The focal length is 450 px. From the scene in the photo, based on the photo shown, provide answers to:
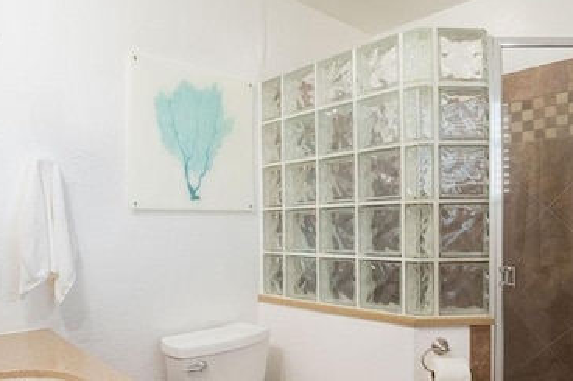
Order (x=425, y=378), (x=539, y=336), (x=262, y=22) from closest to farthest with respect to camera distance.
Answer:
(x=425, y=378), (x=539, y=336), (x=262, y=22)

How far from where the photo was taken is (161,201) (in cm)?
178

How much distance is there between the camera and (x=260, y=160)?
214 centimetres

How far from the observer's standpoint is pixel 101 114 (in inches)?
65.4

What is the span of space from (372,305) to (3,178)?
135 cm

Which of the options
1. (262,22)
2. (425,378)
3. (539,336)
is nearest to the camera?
(425,378)

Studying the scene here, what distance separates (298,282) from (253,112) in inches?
32.2

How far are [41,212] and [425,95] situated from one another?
1.34m

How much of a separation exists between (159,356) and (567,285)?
1.66m

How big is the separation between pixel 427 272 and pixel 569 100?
0.97 m

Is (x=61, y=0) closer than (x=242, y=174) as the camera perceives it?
Yes

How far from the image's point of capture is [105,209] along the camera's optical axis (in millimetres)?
1637

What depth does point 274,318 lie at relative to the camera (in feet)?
6.59

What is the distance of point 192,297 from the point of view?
1.85 metres

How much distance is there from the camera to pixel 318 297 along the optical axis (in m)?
1.86

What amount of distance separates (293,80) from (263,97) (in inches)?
7.4

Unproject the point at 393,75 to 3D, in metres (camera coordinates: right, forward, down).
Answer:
(0.39, 1.67, -0.41)

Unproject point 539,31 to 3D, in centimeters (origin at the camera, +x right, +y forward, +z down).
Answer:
(119, 220, -74)

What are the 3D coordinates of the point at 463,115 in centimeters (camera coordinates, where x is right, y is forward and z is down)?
(62, 160, -26)

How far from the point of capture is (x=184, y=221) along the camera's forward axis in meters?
1.86

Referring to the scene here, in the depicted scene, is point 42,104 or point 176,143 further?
point 176,143

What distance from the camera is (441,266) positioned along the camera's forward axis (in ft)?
5.10

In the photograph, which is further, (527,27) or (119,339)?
(527,27)
